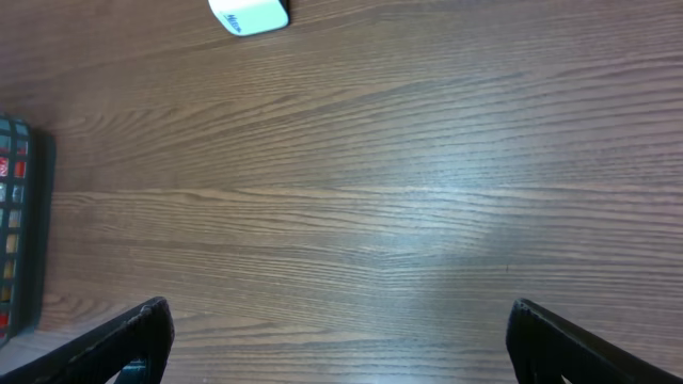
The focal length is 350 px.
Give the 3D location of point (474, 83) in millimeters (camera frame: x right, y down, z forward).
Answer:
(149, -117, 378)

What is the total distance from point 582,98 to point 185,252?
0.502 meters

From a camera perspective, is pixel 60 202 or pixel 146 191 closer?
pixel 146 191

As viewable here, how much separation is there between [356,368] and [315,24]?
0.421 meters

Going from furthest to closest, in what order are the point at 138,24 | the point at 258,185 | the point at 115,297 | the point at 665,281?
1. the point at 138,24
2. the point at 115,297
3. the point at 258,185
4. the point at 665,281

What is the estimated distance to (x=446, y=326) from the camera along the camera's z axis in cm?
36.0

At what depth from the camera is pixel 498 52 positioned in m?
0.374

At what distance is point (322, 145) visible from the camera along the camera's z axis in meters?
0.424

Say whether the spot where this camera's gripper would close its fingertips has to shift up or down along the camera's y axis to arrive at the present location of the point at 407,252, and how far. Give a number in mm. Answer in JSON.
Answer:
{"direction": "down", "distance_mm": 33}

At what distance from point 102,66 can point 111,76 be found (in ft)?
0.093

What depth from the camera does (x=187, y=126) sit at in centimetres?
49.0

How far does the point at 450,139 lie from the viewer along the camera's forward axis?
0.380 meters

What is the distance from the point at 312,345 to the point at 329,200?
6.70 inches

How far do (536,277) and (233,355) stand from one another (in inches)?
14.18

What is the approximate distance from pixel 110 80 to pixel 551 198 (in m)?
0.639

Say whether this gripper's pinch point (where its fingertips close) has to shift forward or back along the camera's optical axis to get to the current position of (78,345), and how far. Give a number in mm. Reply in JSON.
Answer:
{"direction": "back", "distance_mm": 29}

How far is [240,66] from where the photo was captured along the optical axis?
47.4 centimetres

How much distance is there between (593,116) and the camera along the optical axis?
340 millimetres

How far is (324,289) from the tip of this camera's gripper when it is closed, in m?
0.320

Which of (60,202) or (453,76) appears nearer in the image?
(453,76)

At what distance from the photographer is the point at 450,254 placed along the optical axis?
36.7 centimetres

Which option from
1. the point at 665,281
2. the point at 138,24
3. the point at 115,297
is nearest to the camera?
the point at 665,281

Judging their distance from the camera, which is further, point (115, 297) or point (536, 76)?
point (115, 297)

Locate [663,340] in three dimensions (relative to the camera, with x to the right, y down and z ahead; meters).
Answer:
(0.288, 0.134, 0.306)

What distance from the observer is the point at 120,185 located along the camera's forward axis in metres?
0.517

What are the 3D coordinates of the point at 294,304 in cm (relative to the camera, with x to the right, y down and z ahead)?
(-5.3, 13.6, 41.3)

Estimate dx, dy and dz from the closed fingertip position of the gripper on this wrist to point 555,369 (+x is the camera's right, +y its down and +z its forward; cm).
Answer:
(4.8, 0.5, -1.9)
